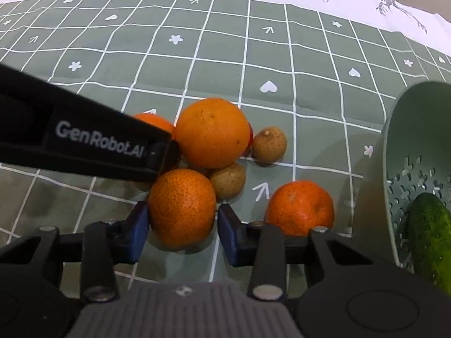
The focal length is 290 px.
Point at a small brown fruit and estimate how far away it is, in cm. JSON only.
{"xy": [268, 144], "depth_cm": 19.1}
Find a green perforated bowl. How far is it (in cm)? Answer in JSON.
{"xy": [406, 160], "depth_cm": 18.3}
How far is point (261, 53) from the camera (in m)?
0.270
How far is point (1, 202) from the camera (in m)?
0.190
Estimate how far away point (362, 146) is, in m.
0.206
